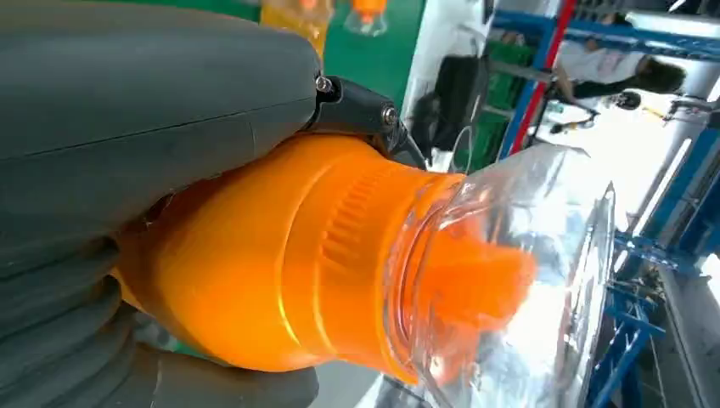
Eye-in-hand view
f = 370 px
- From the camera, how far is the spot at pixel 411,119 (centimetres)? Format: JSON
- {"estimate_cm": 87.9}
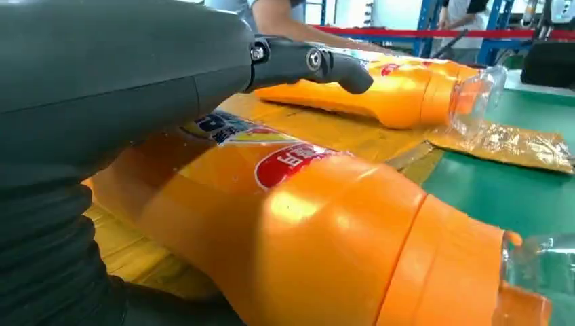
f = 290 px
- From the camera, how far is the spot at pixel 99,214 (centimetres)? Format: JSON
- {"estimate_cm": 17.5}
